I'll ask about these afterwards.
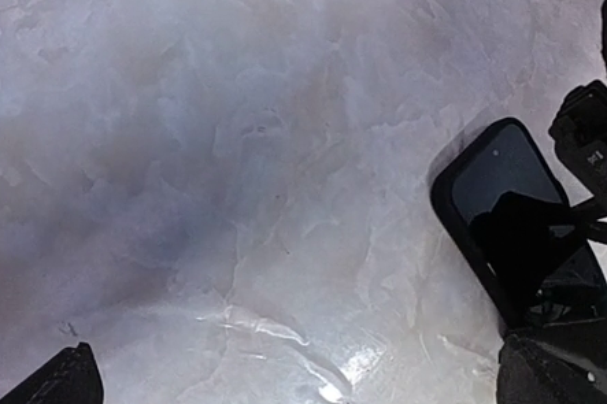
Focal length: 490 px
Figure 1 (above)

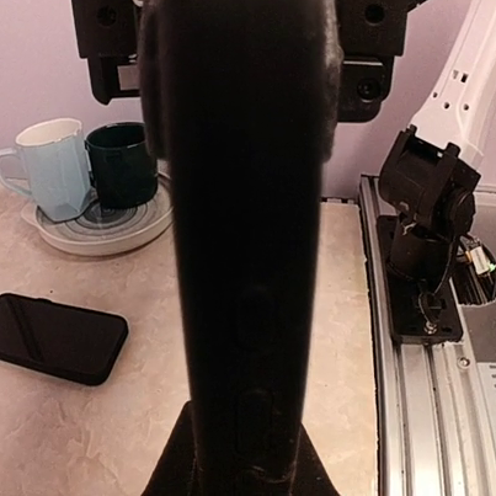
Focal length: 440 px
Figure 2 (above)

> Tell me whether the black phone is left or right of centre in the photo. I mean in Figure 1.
right
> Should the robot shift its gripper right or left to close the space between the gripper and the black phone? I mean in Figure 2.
left
